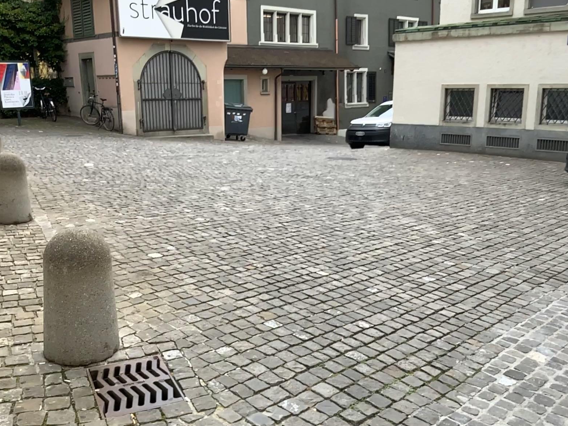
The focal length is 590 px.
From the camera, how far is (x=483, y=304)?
443 centimetres

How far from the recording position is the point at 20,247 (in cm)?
489

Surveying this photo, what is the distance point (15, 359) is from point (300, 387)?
152 cm

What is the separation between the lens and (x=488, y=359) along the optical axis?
3.52 meters

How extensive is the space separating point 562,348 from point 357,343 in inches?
53.6

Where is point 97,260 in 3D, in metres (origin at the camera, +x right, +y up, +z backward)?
(-0.95, -0.24, -2.93)

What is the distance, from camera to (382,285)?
182 inches

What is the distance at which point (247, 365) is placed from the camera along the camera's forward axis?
314 cm

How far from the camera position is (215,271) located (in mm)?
4615

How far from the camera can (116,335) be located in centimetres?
322

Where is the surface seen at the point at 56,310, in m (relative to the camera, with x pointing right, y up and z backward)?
(-1.16, -0.50, -2.93)

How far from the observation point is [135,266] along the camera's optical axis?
15.0ft

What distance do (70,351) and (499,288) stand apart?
11.2 feet

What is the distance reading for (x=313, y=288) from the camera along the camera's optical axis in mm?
4441

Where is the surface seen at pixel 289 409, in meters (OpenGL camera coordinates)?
(0.02, -0.92, -2.74)
